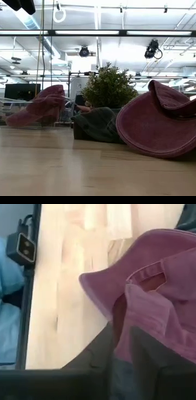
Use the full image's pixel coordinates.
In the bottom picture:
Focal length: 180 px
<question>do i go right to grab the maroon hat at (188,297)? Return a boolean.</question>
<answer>True</answer>
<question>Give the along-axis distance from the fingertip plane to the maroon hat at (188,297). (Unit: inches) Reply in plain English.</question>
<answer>That'd be 4.4 inches.</answer>
